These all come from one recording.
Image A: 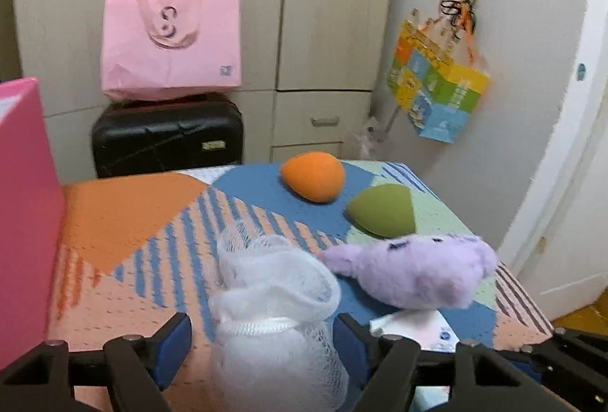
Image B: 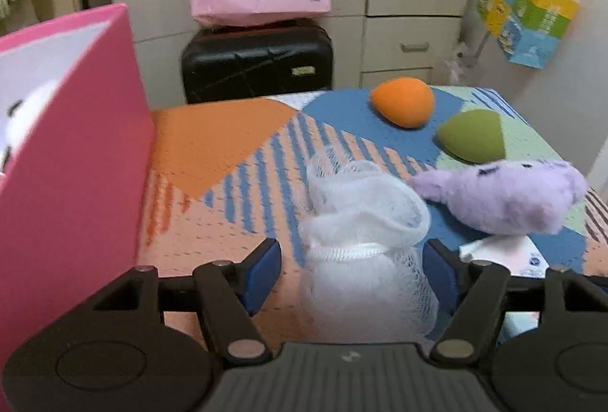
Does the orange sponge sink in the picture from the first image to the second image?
no
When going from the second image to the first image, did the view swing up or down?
up
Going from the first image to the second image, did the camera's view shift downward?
yes
